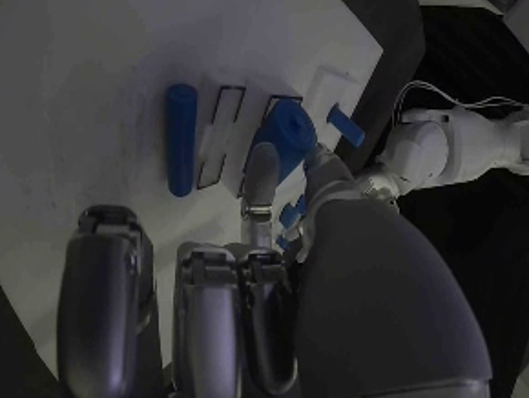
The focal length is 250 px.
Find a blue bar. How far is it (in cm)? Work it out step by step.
Location: (183, 139)
Endpoints: (181, 83), (181, 196)
Apparent size = 196 - 83 = 113 px
Actual size ≈ 5.1 cm
Distance from the camera = focal length × actual size / apparent size = 250 × 5.1 / 113 = 11.3 cm
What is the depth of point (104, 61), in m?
0.07
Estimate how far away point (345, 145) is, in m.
0.41
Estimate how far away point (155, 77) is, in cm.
9.1
